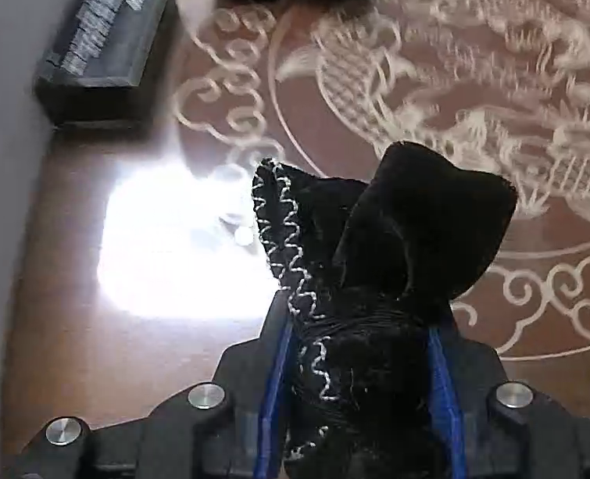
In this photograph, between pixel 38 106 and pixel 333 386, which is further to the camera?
pixel 38 106

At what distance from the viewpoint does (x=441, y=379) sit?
0.085 metres

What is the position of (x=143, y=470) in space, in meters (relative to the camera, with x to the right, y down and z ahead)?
(-0.024, 0.035, 0.064)

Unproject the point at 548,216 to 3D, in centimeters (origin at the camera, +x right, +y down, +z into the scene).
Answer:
(13.5, -1.0, 23.2)

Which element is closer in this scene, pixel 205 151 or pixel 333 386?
pixel 333 386

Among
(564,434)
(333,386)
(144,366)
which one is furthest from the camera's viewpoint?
(144,366)

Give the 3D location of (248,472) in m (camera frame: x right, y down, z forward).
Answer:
(-0.008, 0.038, 0.071)

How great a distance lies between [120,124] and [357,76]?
5.56 inches

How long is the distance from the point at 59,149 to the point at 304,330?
217mm

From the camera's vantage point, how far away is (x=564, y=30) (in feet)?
0.972

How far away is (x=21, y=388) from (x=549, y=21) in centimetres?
41.6

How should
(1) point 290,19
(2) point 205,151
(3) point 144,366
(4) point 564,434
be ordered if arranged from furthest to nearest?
(1) point 290,19, (2) point 205,151, (3) point 144,366, (4) point 564,434

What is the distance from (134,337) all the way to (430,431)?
15.8 centimetres

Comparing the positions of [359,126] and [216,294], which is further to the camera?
[359,126]

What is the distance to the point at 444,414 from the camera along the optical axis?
81mm

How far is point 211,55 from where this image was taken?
0.281 meters

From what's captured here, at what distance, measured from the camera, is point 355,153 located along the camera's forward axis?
25.0 centimetres

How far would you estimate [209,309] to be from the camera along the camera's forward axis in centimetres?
21.7

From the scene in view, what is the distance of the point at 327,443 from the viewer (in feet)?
0.300

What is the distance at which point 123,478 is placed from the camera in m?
0.071

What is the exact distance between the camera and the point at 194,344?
210 millimetres

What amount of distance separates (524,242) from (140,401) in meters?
0.201

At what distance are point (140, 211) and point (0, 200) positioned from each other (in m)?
0.075
